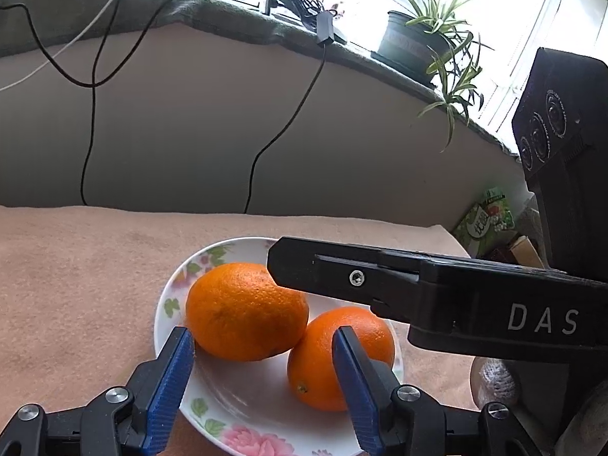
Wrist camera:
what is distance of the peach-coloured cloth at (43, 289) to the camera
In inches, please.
7.4 inches or so.
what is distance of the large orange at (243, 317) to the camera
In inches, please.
6.2 inches or so.
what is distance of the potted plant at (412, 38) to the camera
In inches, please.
16.3 inches or so.
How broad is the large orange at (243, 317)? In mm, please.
About 69 millimetres, judging by the image.
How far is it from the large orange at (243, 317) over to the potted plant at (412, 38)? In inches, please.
That's roughly 21.6 inches.
